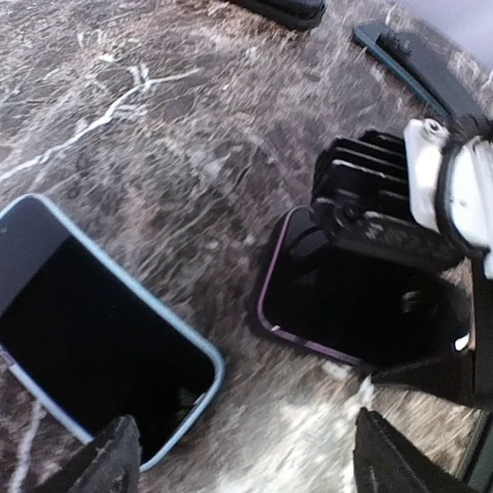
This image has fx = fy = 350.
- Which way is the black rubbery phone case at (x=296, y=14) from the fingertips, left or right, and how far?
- 5.1 centimetres to the right
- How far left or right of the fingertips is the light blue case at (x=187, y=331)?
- 2.8 centimetres to the left
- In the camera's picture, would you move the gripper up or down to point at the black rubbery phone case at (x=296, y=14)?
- Up
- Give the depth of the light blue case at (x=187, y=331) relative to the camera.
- 16.6 centimetres
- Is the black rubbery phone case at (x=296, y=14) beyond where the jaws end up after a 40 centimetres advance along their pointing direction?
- No
